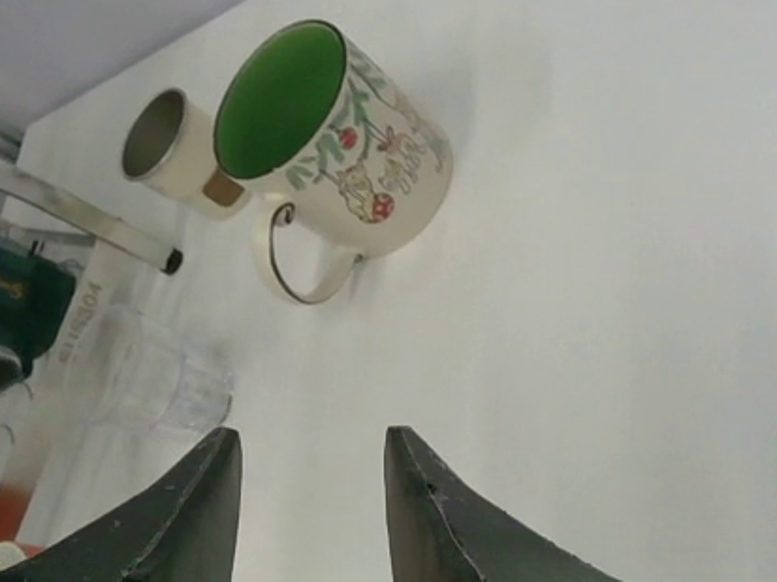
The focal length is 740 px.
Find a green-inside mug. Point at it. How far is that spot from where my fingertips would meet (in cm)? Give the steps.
Where the fingertips would meet: at (310, 440), depth ≈ 14.9 cm
Green-inside mug: at (318, 134), depth ≈ 37.9 cm
Forward = object depth - fingertip depth = 37.9 - 14.9 = 23.0 cm
Right of the fingertips ≈ -0.1 cm
Down from the fingertips ≈ -12.5 cm
Distance = √(forward² + right² + down²) = √(23.0² + (-0.1)² + (-12.5)²) = 26.2 cm
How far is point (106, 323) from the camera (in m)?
0.558
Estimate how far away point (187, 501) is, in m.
0.100
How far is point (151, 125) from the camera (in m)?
0.570
